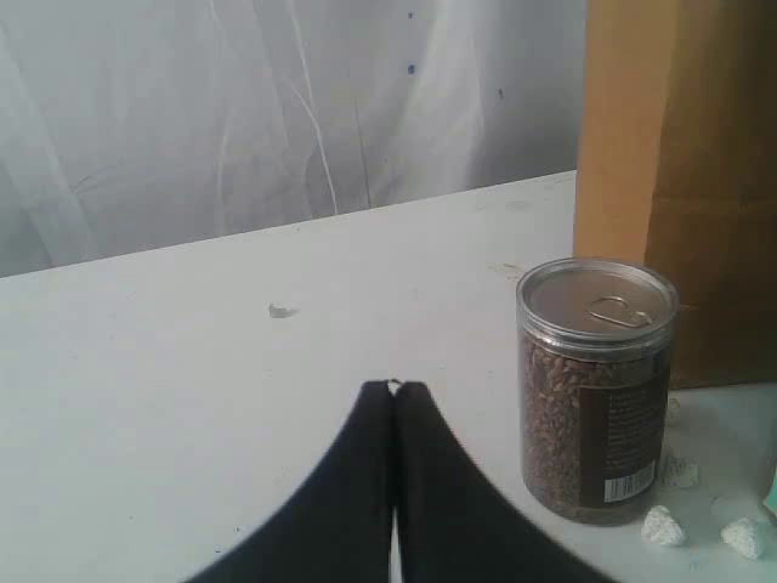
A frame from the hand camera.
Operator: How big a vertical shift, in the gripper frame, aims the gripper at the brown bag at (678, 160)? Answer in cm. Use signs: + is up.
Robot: 1.5
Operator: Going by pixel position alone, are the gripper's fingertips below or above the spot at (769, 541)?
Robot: above
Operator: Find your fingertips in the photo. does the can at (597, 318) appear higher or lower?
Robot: higher
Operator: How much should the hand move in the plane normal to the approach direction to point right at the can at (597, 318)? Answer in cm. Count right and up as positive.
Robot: (9.3, -4.5)
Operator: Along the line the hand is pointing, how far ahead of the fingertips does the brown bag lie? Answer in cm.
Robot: 19.9
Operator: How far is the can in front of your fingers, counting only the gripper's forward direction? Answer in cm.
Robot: 14.3
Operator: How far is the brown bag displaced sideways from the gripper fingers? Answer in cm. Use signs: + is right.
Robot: 14.3
